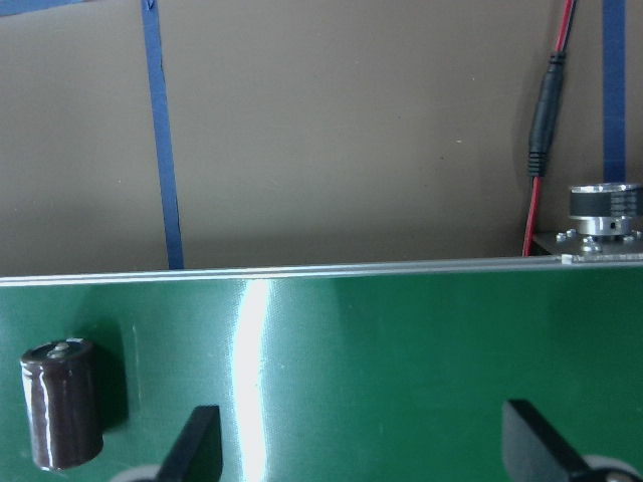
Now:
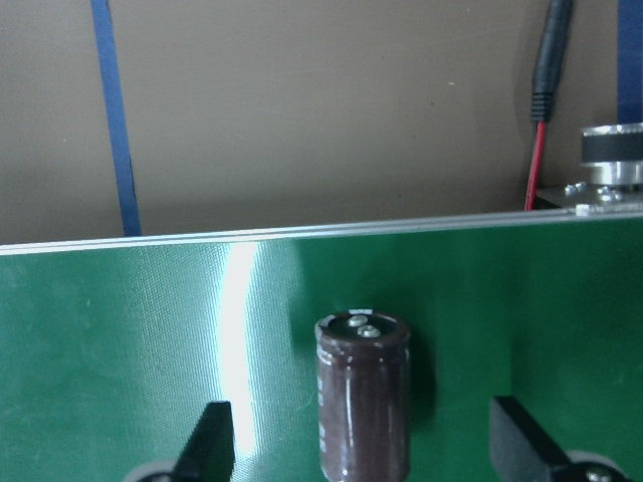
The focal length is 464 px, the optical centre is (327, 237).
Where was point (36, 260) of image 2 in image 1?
[102, 289]
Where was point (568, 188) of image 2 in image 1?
[559, 235]
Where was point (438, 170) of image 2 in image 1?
[447, 215]
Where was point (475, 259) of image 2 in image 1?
[477, 298]
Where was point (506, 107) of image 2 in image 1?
[507, 163]
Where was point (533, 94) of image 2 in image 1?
[530, 153]
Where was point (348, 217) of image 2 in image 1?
[367, 254]
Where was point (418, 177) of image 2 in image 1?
[429, 220]
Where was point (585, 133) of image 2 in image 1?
[573, 190]
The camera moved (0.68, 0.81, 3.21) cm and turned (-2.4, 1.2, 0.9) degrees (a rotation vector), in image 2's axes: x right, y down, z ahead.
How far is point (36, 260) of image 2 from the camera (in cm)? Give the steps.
Same point in image 1: (102, 289)
Lens distortion: small
Corrected for the turn = (102, 289) rotated by (2.4, -1.2, -0.9) degrees = (92, 273)
Disparity in x = 92 − 36 = 56 px
Pixels from centre = 92 − 327 = -235 px
Depth = (focal length × move right − pixels from centre × move ahead) ÷ disparity = (464 × 0.68 − (-235) × 3.21) ÷ 56 = (315.52 − (-754.35)) ÷ 56 = 1069.87 ÷ 56 = 19.1 cm
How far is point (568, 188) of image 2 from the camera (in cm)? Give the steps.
Same point in image 1: (559, 235)
Lens distortion: small
Corrected for the turn = (559, 235) rotated by (2.4, -1.2, -0.9) degrees = (547, 212)
Disparity in y = 212 − 188 = 24 px
Pixels from centre = 212 − 237 = -25 px
Depth = (focal length × move down − pixels from centre × move ahead) ÷ disparity = (464 × 0.81 − (-25) × 3.21) ÷ 24 = (375.84 − (-80.25)) ÷ 24 = 456.09 ÷ 24 = 19.0 cm
